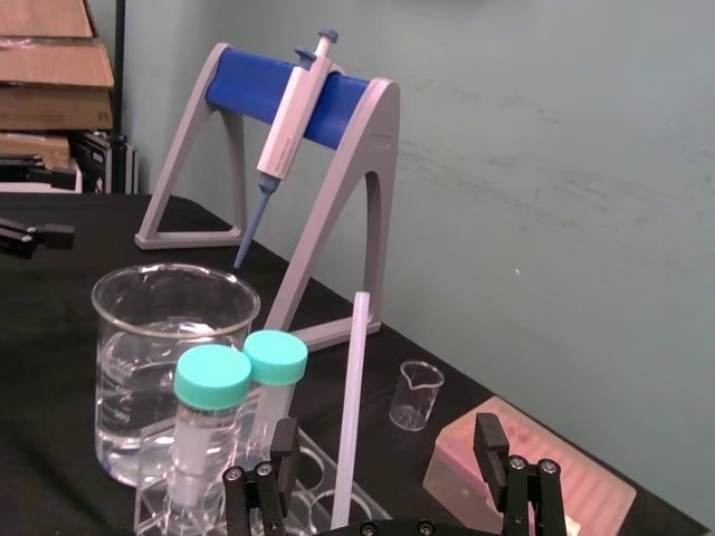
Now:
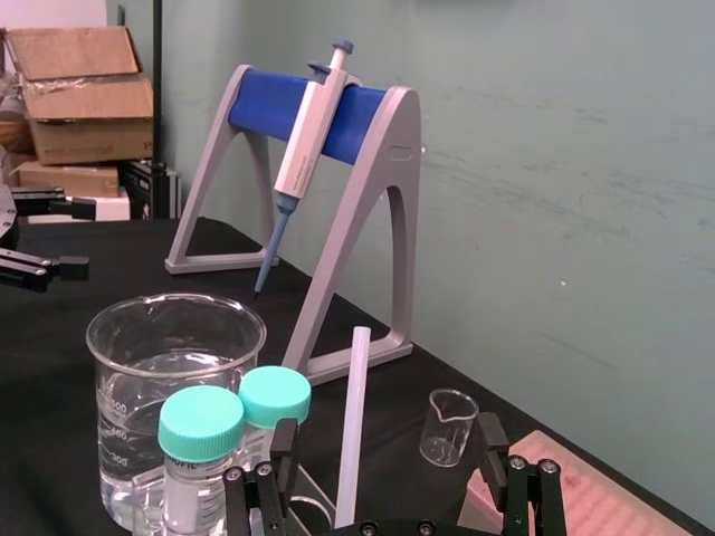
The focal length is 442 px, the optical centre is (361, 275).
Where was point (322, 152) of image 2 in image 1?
[304, 135]
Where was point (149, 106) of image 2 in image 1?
[105, 75]
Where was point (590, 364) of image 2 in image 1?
[538, 346]
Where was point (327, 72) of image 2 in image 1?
[313, 58]
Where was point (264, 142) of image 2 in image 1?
[239, 122]
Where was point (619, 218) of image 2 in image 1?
[570, 212]
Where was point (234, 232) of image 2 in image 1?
[201, 211]
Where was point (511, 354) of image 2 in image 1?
[467, 336]
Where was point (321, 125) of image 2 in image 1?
[305, 110]
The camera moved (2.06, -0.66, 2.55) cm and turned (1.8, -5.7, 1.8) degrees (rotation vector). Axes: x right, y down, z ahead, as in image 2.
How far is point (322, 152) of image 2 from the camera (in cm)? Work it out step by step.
Match in image 1: (304, 135)
Lens distortion: small
With the camera's turn undone = (304, 135) rotated by (-1.8, 5.7, -1.8) degrees = (345, 152)
Parallax in x = 345 - 322 = 23 px
Pixels from centre = 345 - 361 = -16 px
Depth = (focal length · move right - pixels from centre · move ahead) / parallax = (442 · 2.06 - (-16) · 2.55) / 23 = (910.52 - (-40.8)) / 23 = 951.32 / 23 = 41.4 cm
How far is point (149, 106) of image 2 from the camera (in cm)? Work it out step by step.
Match in image 1: (105, 75)
Lens distortion: small
With the camera's turn undone = (105, 75) rotated by (-1.8, 5.7, -1.8) degrees = (158, 108)
Parallax in x = 158 - 149 = 9 px, too small to triangulate
Depth by eye ≈ 165.2 cm
